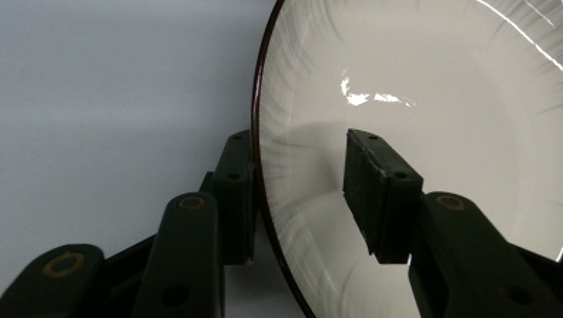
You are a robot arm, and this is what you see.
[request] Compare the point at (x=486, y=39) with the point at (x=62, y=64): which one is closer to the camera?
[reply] the point at (x=62, y=64)
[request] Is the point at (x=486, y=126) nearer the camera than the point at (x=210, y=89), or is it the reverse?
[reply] the point at (x=210, y=89)
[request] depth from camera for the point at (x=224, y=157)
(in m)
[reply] 0.082 meters
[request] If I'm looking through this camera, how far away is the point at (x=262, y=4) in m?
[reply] 0.121 meters
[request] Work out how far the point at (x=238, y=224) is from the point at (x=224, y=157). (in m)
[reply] 0.019 meters
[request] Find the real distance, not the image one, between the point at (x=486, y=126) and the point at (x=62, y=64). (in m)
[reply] 0.171 meters
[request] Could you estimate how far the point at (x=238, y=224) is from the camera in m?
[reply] 0.072 meters
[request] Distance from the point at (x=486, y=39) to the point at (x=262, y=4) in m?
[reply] 0.108 meters
